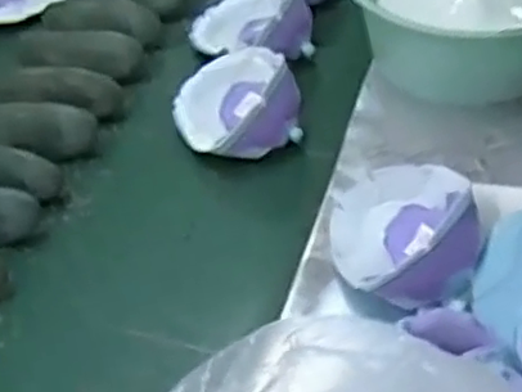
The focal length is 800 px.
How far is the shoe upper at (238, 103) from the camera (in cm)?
98.5
